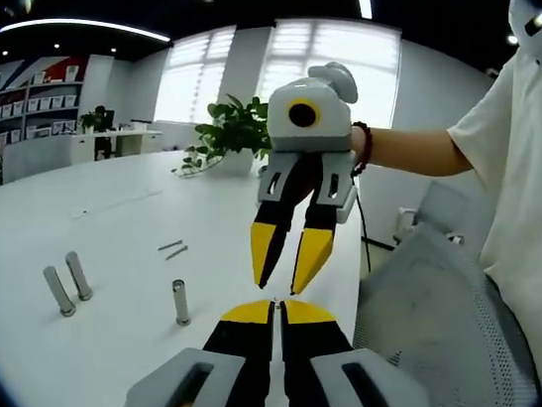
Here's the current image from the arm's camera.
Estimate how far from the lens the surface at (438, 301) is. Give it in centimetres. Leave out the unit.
18.2

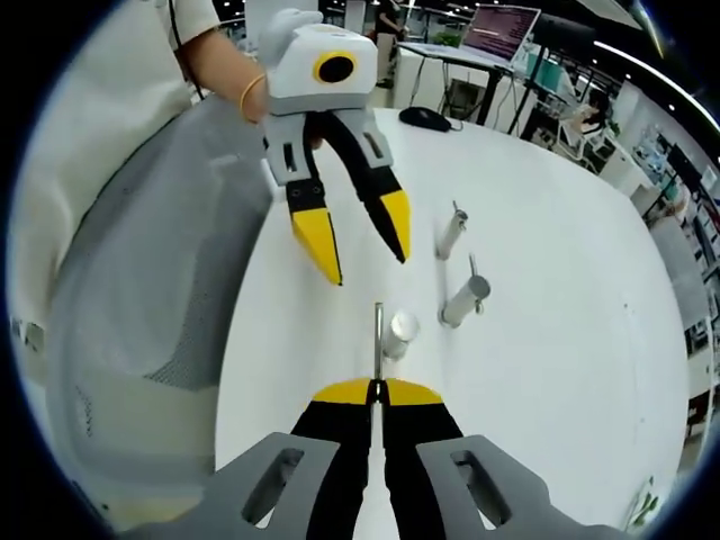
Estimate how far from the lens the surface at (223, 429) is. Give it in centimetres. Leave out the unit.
14.6

